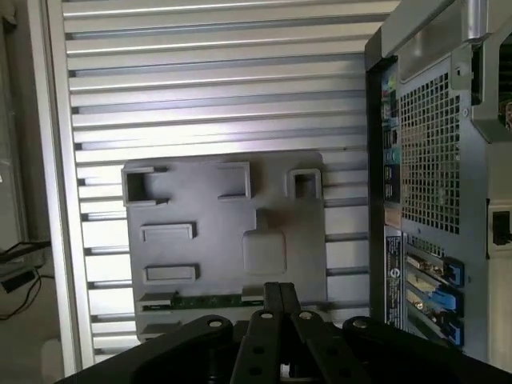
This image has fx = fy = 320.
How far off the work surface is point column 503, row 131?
Its height is 16.4 cm.
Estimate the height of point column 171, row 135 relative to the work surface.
Its height is 0.0 cm.
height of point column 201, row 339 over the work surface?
Its height is 26.2 cm.
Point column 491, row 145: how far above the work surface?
It's 17.0 cm up.
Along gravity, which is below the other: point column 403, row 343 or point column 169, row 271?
It's point column 169, row 271.
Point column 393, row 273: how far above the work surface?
It's 1.7 cm up.
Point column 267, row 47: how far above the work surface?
It's 0.0 cm up.
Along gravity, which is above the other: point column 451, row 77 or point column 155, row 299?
Point column 451, row 77 is higher.
